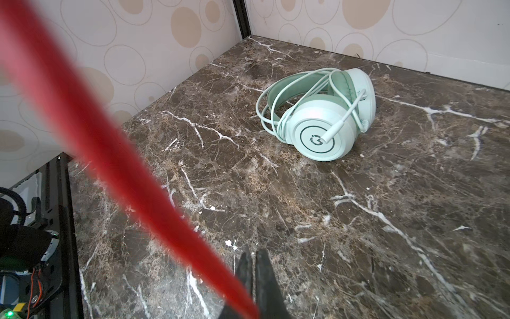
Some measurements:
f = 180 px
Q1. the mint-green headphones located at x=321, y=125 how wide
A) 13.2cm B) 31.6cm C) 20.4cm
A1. C) 20.4cm

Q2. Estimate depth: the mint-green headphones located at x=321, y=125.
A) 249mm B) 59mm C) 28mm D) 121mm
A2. A) 249mm

